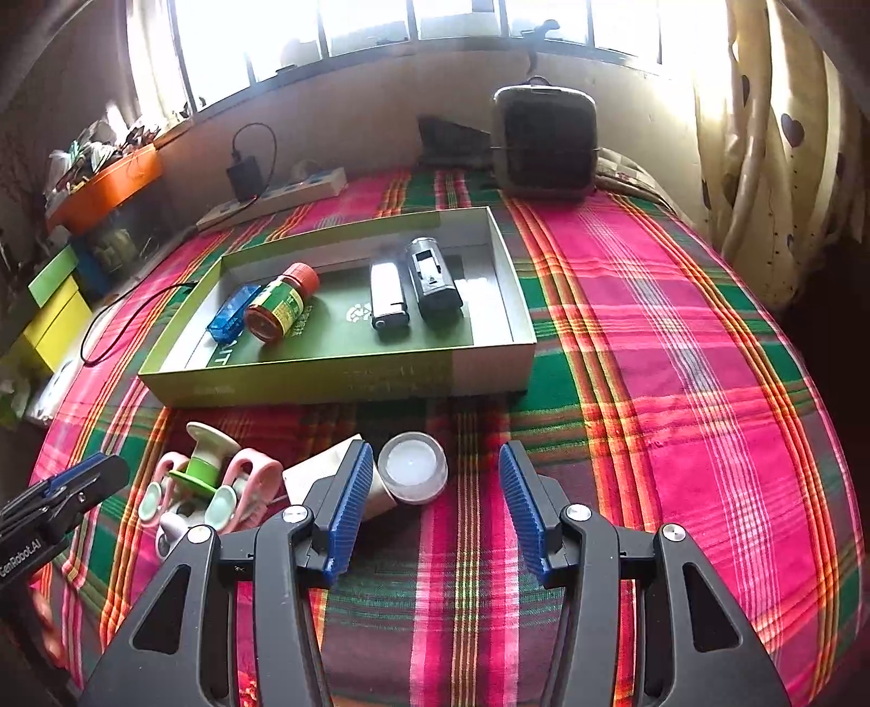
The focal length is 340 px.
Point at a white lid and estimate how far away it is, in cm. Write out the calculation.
Location: (412, 462)
Edge pixels: (403, 433), (424, 503)
Apparent size = √((424 - 403)² + (503 - 433)²) = 73 px
Actual size ≈ 3.0 cm
Depth = focal length · actual size / apparent size = 340 · 3.0 / 73 = 14.0 cm
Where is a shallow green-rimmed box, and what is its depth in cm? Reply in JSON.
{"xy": [218, 371], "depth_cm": 15.2}
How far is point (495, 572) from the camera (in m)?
0.111
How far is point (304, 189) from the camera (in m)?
0.400
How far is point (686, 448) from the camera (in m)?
0.128
